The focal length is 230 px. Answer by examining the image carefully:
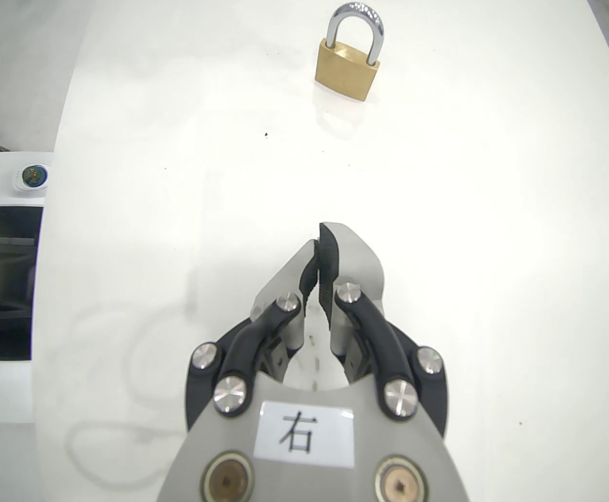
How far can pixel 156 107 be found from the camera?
169 millimetres

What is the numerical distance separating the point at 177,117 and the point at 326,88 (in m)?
0.121

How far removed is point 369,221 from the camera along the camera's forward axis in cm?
17.0

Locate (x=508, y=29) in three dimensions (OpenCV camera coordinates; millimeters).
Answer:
(215, -232, 199)

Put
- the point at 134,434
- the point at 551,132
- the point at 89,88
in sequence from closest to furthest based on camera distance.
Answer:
the point at 134,434, the point at 89,88, the point at 551,132

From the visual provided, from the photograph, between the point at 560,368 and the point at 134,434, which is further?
the point at 560,368

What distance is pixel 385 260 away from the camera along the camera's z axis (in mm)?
168

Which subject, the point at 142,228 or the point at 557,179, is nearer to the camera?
the point at 142,228

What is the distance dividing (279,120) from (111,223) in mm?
145

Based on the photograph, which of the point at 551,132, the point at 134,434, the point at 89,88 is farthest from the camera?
the point at 551,132

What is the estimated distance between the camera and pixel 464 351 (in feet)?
0.544

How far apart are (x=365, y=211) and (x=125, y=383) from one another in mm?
202

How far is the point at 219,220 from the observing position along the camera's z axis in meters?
0.163

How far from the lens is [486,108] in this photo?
0.613 ft

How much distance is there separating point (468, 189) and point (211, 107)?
8.46 inches

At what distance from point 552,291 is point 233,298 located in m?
0.250

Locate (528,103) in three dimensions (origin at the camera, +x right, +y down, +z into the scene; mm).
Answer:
(214, -139, 191)

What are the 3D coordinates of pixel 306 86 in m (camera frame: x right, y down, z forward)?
(0.003, -0.135, 0.177)

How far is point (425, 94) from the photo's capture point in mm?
184

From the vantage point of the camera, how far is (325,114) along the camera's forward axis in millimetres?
176

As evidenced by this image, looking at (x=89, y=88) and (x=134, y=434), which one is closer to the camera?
(x=134, y=434)

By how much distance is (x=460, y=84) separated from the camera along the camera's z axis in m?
0.187

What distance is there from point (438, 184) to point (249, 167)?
148 millimetres
